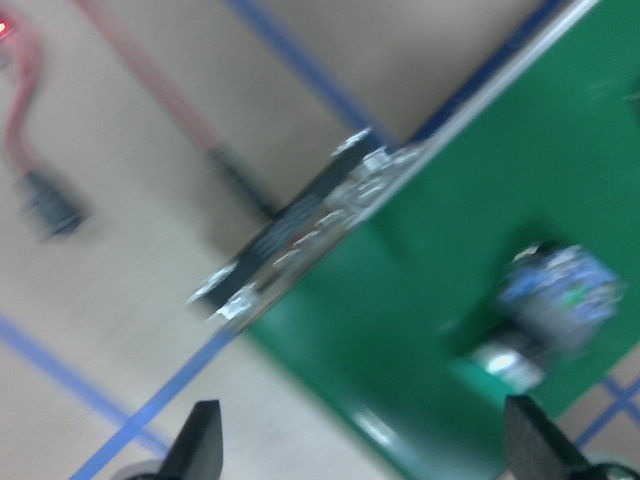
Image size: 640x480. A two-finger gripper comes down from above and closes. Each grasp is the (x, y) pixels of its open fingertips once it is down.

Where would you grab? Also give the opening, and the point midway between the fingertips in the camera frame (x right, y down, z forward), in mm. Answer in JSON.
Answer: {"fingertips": [[25, 226], [75, 180]], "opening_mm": 38, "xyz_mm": [-152, -22, 259]}

